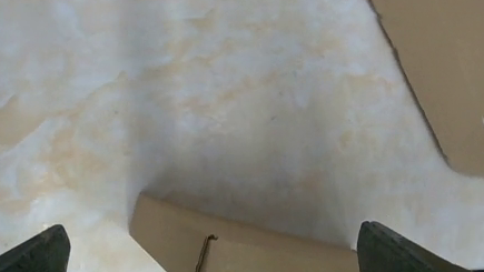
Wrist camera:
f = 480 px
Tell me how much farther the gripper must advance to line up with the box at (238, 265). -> 1.5 in
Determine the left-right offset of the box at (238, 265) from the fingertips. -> Right by 0.4 in
